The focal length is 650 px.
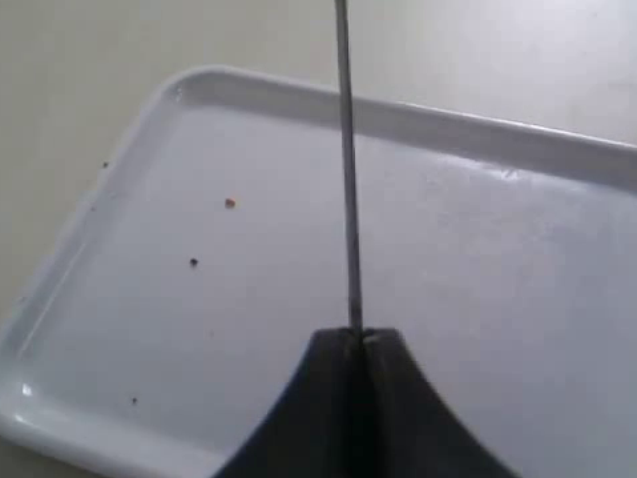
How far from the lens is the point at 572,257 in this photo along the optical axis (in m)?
0.271

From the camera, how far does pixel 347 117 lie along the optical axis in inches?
12.59

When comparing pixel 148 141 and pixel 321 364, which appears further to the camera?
pixel 148 141

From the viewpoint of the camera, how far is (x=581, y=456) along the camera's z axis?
22.9 cm

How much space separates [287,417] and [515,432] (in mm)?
171

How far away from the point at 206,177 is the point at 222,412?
111 millimetres

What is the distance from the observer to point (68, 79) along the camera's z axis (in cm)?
35.2

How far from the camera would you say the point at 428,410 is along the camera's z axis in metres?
0.088

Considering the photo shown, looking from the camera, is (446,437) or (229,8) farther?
(229,8)

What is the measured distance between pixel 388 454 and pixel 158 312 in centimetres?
20.6

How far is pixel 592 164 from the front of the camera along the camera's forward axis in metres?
0.293

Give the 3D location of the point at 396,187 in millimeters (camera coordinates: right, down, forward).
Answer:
(36, -24, 297)

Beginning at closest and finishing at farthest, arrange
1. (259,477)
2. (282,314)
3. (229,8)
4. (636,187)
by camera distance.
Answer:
(259,477)
(282,314)
(636,187)
(229,8)

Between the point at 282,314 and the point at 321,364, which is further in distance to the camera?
the point at 282,314

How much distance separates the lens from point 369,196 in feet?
0.967

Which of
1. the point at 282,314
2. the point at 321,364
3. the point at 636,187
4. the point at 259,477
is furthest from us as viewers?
the point at 636,187

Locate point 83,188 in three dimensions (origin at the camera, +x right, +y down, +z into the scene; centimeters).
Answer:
(-10.9, -2.4, 31.0)

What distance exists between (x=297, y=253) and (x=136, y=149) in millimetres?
96

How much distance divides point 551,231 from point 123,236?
186 millimetres

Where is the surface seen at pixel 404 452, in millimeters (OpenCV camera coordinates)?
(10, 25, 78)

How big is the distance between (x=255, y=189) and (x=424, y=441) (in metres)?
0.229

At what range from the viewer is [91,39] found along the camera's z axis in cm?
36.8

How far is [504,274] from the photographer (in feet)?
0.882
